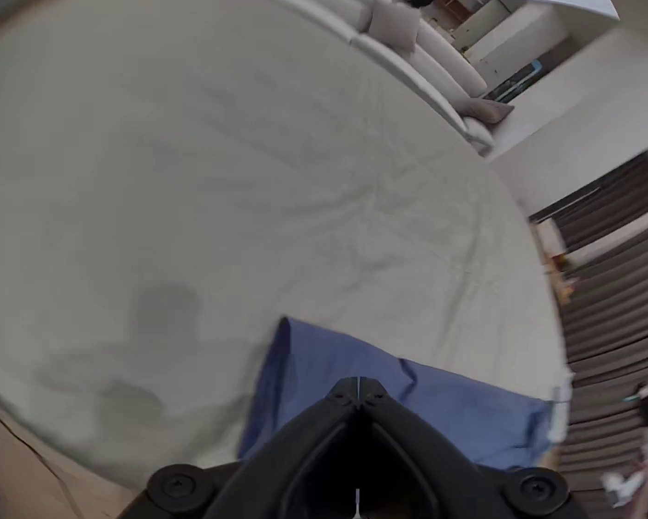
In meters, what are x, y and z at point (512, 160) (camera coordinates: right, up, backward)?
(1.422, 0.792, -1.574)

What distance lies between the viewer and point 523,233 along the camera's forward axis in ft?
2.886

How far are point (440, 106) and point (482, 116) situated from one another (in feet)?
1.429

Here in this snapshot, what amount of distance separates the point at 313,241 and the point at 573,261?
3.734 m

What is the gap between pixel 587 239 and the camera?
84.66 inches

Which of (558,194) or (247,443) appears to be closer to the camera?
(247,443)

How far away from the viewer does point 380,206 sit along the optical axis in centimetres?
34.4

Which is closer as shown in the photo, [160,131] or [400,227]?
[160,131]

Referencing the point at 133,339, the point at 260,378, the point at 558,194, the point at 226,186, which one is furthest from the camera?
the point at 558,194

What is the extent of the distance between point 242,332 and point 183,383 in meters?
0.059

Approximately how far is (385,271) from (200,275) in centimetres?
19.9

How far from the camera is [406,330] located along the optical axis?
0.282 meters

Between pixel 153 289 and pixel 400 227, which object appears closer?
pixel 153 289

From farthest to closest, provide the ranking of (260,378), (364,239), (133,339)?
(364,239)
(260,378)
(133,339)

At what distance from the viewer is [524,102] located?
148.4 cm

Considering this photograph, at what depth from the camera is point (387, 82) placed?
682mm

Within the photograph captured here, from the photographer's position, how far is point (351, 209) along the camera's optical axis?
30.8cm

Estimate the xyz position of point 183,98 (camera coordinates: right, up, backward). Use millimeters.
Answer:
(-167, 183, -241)

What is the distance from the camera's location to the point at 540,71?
346.1 centimetres

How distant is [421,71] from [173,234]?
2.392m

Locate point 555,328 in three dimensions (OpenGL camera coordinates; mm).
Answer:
(899, -274, -731)

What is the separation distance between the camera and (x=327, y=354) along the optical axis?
21.5cm

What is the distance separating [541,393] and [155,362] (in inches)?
32.45
